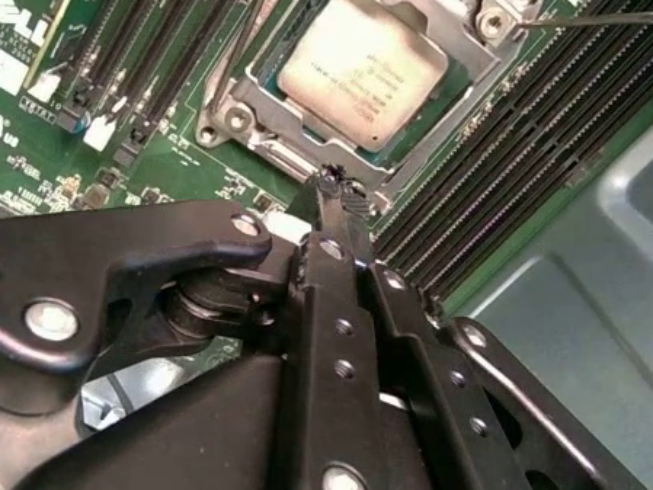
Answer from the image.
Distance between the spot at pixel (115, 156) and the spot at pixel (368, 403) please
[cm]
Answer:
approximately 13 cm
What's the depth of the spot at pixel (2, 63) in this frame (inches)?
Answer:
approximately 7 in
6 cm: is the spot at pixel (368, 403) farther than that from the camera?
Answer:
yep
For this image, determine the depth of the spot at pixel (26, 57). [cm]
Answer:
approximately 18 cm
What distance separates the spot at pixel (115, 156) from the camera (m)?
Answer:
approximately 0.18 m
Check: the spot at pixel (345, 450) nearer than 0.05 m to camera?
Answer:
nope
